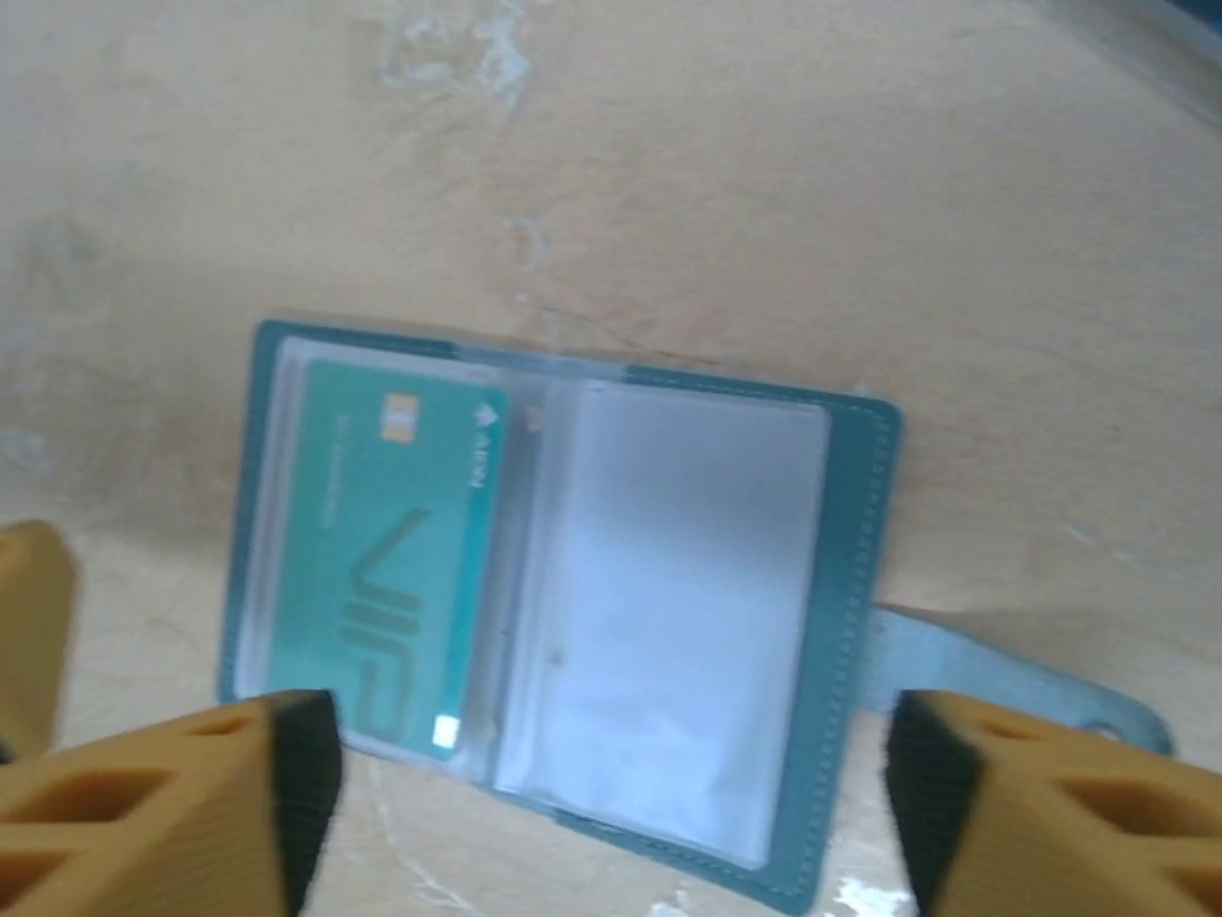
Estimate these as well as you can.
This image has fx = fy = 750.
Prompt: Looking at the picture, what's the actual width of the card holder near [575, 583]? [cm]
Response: 10.2 cm

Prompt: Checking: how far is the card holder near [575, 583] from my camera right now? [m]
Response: 0.164 m

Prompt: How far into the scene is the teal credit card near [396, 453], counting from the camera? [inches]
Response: 6.8 in

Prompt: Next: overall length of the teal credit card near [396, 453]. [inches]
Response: 3.4 in

